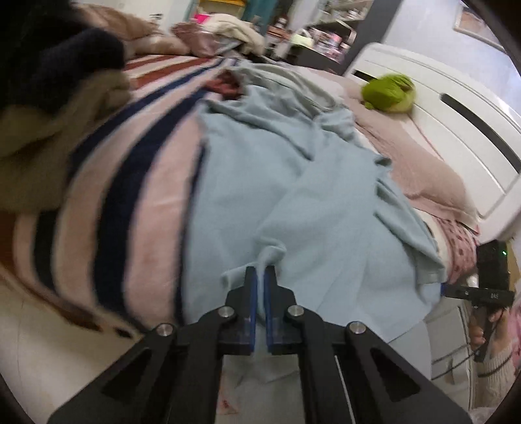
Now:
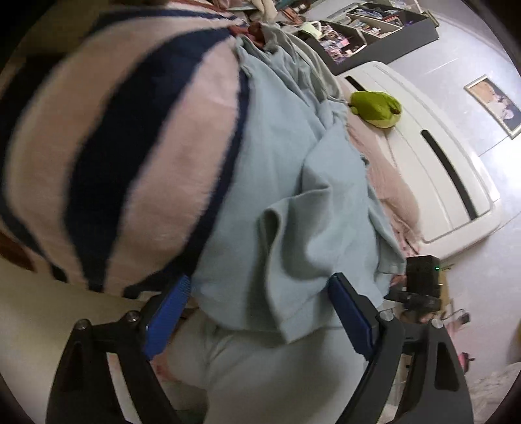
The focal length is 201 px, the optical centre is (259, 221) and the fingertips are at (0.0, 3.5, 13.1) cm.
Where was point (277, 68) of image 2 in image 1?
[247, 114]
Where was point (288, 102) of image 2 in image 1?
[248, 157]
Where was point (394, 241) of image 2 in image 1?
[426, 246]
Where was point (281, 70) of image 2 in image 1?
[251, 115]
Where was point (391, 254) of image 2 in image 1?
[427, 261]
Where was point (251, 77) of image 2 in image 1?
[206, 150]
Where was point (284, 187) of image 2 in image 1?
[239, 256]
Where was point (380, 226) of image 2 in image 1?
[406, 235]
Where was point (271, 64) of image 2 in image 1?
[239, 113]
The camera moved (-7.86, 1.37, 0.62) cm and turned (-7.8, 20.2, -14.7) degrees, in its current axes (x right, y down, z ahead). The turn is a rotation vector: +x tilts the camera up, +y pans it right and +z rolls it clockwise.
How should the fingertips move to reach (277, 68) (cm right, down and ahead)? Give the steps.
Same point in image 1: (247, 114)
Lens distortion: large, but it has little effect on this depth
Without the rotation = (247, 114) rotated by (7.8, -20.2, 14.7) degrees = (205, 58)
Shift in x = 205 - 277 = -72 px
Pixels from centre = 205 - 259 = -54 px
Depth = (focal length * move right - pixels from centre * move ahead) / shift = (201 * (-7.86) - (-54) * 0.62) / (-72) = (-1579.86 - (-33.48)) / (-72) = -1546.38 / (-72) = 21.5 cm
Right of the camera ~ 2.5 cm
Down from the camera ~ -20.9 cm
Offset = (right, down, depth) - fingertips = (2.5, -20.9, 21.5) - (0.0, 3.5, 13.1) = (2.5, -24.4, 8.4) cm
If I closed now, would that point be between the fingertips? no
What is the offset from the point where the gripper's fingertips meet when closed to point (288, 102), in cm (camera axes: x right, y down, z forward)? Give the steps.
Same point in image 1: (248, 157)
Lens distortion: large, but it has little effect on this depth
Without the rotation = (248, 157) rotated by (7.8, -20.2, 14.7) degrees = (194, 109)
Shift in x = 194 - 288 = -94 px
Pixels from centre = 194 - 259 = -65 px
Depth = (focal length * move right - pixels from centre * move ahead) / shift = (201 * (-7.86) - (-65) * 0.62) / (-94) = (-1579.86 - (-40.3)) / (-94) = -1539.56 / (-94) = 16.4 cm
Right of the camera ~ 2.7 cm
Down from the camera ~ -11.2 cm
Offset = (right, down, depth) - fingertips = (2.7, -11.2, 16.4) - (0.0, 3.5, 13.1) = (2.7, -14.7, 3.3) cm
If I closed now, would that point be between the fingertips? no
